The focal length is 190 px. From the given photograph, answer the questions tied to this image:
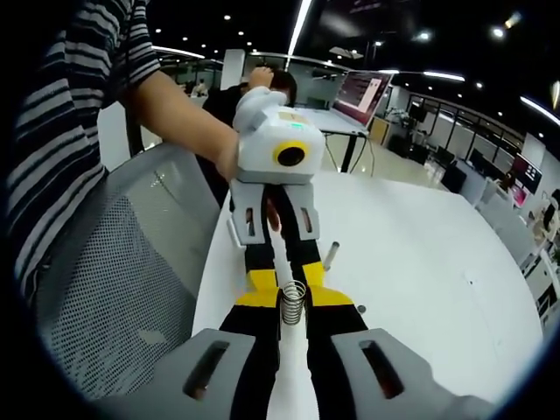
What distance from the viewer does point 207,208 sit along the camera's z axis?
347 millimetres

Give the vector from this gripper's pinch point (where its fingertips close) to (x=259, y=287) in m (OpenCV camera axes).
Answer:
(-0.026, 0.002, 0.012)

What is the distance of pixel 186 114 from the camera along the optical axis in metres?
0.20

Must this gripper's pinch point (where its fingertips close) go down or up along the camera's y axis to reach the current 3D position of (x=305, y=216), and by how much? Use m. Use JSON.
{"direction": "up", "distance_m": 0.053}

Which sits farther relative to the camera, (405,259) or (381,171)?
(381,171)

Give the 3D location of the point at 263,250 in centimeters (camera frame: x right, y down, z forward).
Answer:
(-2.0, 3.6, 15.3)

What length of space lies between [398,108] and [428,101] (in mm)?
1072

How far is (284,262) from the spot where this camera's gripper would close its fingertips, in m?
0.17

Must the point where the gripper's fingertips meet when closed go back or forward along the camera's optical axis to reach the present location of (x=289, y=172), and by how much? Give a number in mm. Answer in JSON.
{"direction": "forward", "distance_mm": 38}

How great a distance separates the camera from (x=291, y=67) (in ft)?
14.56

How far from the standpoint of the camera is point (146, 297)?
0.534 feet

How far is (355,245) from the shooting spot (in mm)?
346

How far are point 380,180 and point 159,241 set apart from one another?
698mm

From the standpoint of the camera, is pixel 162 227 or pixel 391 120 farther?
pixel 391 120

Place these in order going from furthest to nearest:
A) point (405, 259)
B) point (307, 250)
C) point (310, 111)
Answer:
point (310, 111) > point (405, 259) > point (307, 250)

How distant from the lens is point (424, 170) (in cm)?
399.3

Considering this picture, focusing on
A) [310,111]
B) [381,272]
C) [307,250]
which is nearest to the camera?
[307,250]

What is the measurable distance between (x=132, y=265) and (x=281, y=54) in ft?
20.26

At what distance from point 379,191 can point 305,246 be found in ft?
1.63

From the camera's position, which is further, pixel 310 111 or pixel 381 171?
pixel 381 171

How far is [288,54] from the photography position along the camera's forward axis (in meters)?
4.20

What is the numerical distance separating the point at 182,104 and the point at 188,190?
0.15 metres

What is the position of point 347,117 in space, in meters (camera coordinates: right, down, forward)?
(0.245, -0.364, 0.661)

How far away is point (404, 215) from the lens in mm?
467

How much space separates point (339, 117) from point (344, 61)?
563.6cm

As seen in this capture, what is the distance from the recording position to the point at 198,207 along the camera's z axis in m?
0.32

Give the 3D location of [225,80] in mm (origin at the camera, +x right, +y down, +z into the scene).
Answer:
(-1836, -3780, 4330)
